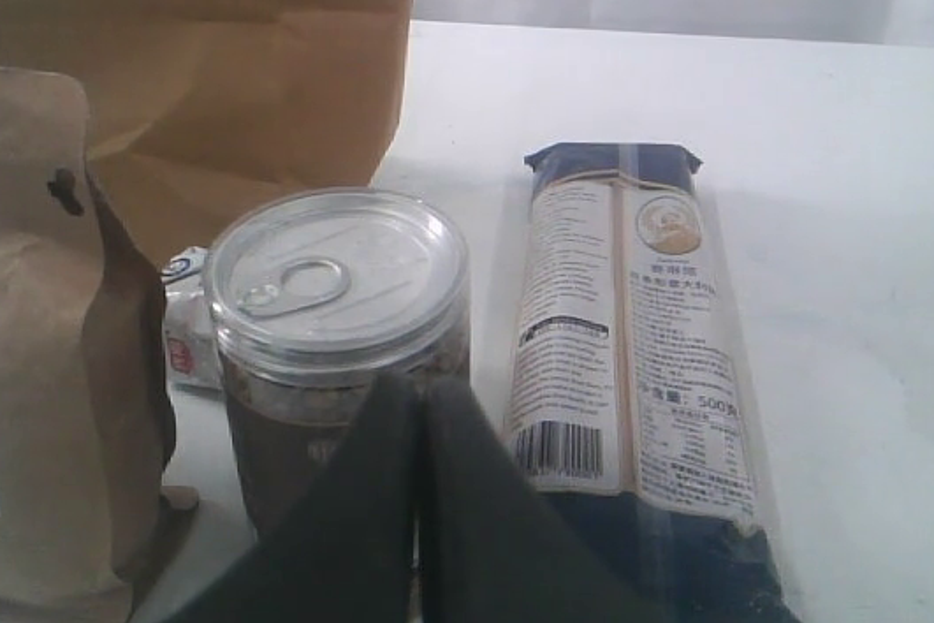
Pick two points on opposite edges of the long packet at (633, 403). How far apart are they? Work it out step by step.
True span ~ 9.5 cm
Opposite edges: (508, 434), (737, 379)
Span in pixels = sqrt((737 - 508)**2 + (434 - 379)**2) = 236 px
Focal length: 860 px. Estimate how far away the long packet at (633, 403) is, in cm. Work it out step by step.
Depth = focal length * true span / span in pixels = 860 * 9.5 / 236 = 34.6 cm
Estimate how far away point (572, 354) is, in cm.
35.3
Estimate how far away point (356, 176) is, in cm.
43.7
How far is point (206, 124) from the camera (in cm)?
39.1
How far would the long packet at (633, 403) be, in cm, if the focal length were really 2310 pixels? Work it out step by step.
Depth = focal length * true span / span in pixels = 2310 * 9.5 / 236 = 93.0 cm
